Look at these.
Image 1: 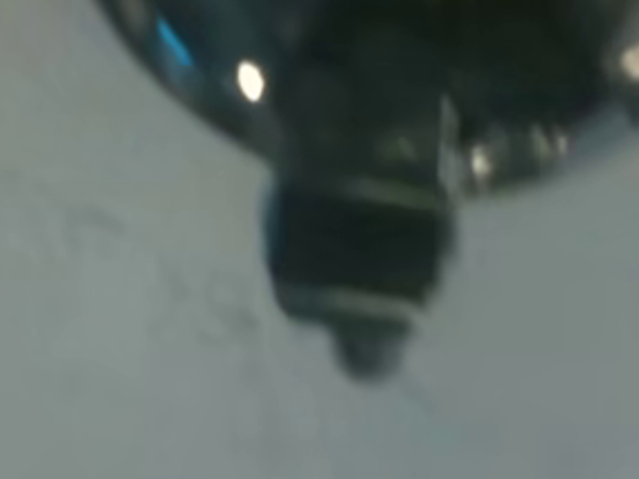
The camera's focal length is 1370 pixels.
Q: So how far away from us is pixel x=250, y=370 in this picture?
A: Approximately 24.2 centimetres
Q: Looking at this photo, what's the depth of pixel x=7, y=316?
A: Approximately 24.6 centimetres
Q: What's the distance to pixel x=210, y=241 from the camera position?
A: Approximately 23.6 centimetres
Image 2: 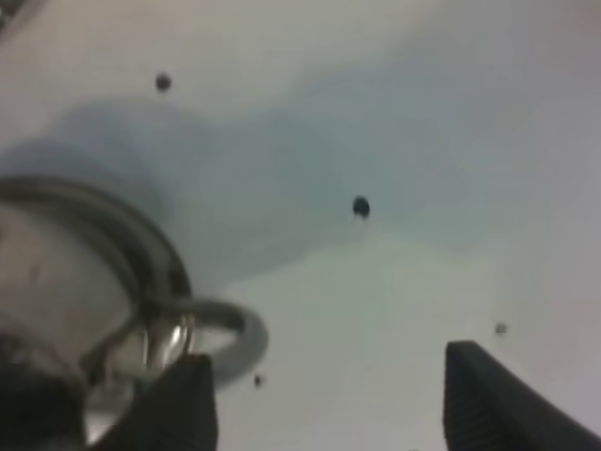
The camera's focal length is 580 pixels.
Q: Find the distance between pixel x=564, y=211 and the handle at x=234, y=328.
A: Approximately 12.3 centimetres
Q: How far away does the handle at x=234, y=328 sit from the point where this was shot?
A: Approximately 20.2 centimetres
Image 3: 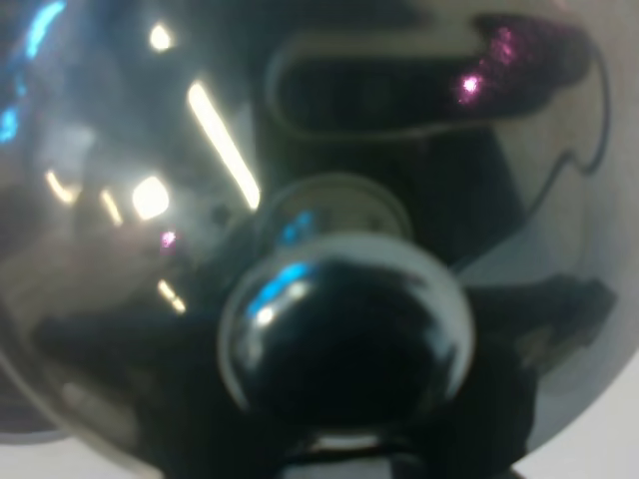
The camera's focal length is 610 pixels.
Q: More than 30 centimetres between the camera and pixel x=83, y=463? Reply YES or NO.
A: NO
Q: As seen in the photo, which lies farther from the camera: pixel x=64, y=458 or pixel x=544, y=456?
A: Pixel x=544, y=456
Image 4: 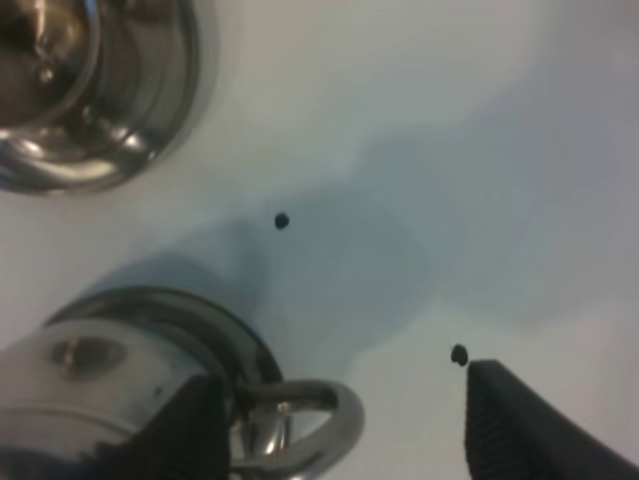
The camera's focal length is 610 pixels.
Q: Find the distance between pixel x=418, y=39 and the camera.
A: Approximately 20.1 centimetres
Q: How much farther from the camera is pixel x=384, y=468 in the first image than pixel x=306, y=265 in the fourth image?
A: 3.9 centimetres
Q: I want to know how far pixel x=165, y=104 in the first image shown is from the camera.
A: Approximately 23.1 centimetres
